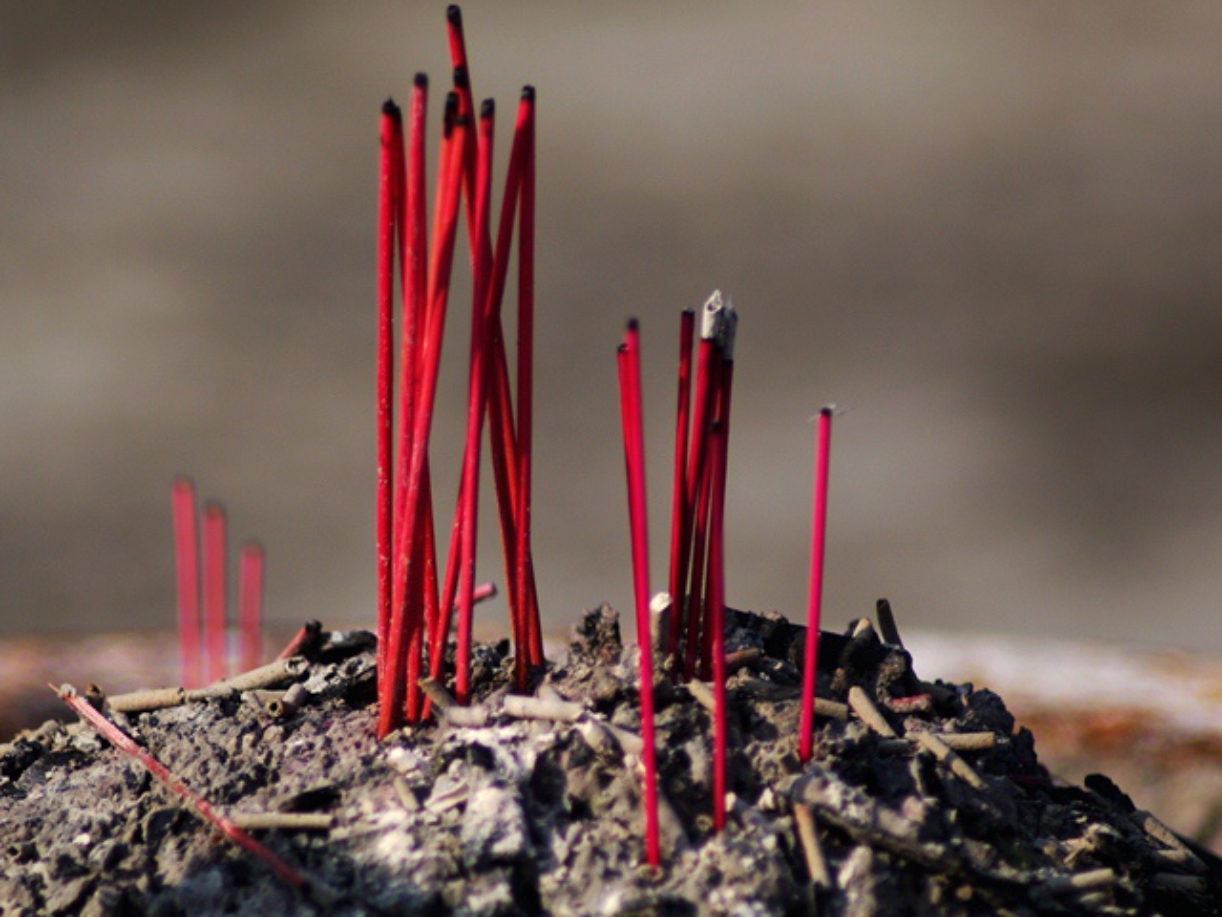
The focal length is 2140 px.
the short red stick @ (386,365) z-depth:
25.4 centimetres
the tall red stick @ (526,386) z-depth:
26.0 centimetres
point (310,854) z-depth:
24.1 centimetres
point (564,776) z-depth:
24.4 centimetres
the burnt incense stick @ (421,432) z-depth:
24.8 centimetres
